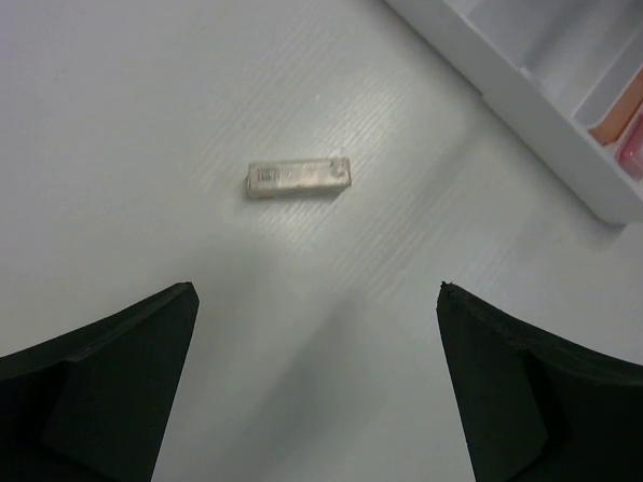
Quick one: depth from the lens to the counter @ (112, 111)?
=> The camera sees the counter @ (112, 111) at a depth of 23.7 centimetres.
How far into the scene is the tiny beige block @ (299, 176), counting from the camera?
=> The image puts the tiny beige block @ (299, 176) at a depth of 22.3 centimetres.
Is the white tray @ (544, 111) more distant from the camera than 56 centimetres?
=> No
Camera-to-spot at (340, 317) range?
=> The range from the camera to the spot at (340, 317) is 25.3 centimetres.
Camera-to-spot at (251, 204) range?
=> The distance between the lens and the spot at (251, 204) is 24.7 centimetres.
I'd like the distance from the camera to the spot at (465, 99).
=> The spot at (465, 99) lies at roughly 27.0 centimetres from the camera.
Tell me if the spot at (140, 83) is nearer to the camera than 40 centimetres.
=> Yes
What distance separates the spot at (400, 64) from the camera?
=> The spot at (400, 64) is at a depth of 26.4 centimetres.
